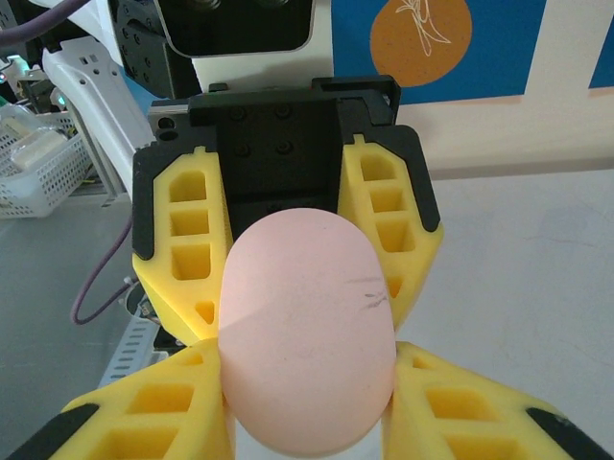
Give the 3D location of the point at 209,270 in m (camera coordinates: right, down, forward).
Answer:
(-0.028, 0.012, 0.109)

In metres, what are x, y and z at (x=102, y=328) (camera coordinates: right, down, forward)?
(-0.267, 0.129, 0.492)

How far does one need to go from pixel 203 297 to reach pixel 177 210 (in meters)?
0.027

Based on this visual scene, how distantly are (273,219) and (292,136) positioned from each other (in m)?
0.053

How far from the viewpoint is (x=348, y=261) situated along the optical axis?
0.093 metres

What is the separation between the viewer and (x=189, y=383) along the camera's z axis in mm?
71

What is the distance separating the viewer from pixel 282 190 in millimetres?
156

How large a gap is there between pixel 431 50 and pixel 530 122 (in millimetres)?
239

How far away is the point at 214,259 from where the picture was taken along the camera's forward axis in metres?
0.103

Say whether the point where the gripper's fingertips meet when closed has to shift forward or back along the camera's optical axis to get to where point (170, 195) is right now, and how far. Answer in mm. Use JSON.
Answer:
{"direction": "forward", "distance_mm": 18}

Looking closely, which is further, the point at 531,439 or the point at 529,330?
the point at 529,330

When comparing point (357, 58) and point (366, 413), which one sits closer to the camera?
point (366, 413)

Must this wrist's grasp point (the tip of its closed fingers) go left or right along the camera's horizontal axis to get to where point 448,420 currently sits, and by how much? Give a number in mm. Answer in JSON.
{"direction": "right", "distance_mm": 21}

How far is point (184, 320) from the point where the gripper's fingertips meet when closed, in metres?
0.034

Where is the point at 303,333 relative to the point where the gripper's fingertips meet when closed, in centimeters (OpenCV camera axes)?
(-0.2, -1.1, -1.1)

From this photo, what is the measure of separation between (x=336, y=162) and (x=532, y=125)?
2.308ft

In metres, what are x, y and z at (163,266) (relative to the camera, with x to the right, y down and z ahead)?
(-0.038, 0.010, 0.102)

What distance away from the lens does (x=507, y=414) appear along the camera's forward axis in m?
0.061

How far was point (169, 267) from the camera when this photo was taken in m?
0.102

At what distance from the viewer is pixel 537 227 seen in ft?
1.853

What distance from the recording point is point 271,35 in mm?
108

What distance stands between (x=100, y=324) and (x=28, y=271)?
20.8 cm

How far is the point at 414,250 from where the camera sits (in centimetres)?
10.8

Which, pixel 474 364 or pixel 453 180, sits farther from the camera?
pixel 453 180

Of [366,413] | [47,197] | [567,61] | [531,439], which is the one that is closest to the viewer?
[531,439]

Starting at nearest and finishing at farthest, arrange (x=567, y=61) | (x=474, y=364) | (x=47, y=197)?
(x=474, y=364) < (x=567, y=61) < (x=47, y=197)

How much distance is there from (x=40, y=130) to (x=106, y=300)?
501mm
